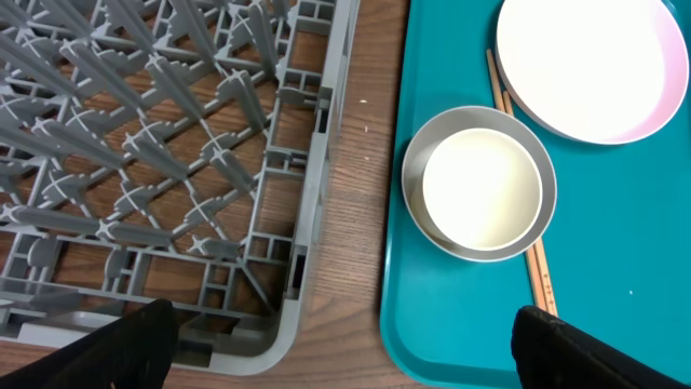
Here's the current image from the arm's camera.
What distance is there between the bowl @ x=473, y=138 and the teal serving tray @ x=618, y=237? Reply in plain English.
It comes to 20.2 centimetres.
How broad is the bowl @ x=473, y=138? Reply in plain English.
Looks like 11.9 centimetres.
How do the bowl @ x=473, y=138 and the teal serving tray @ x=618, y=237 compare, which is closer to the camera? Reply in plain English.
The bowl is nearer the lens.
